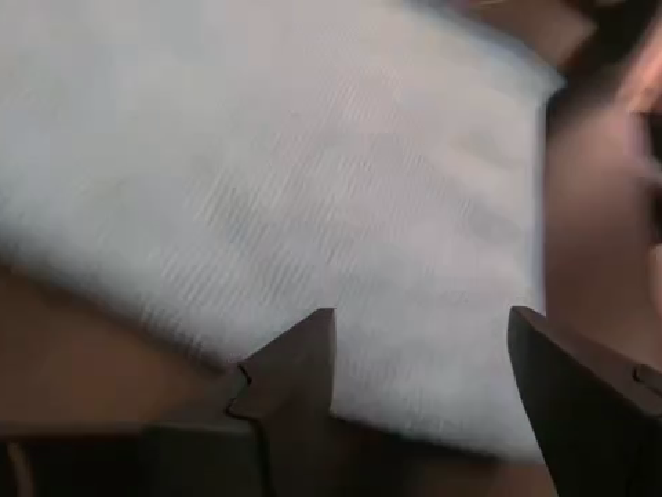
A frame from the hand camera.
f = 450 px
How far is the cloth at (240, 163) from where the fingertips are?
(A) 1.2 inches (B) 3.0 inches (C) 1.9 inches (D) 0.7 inches

B

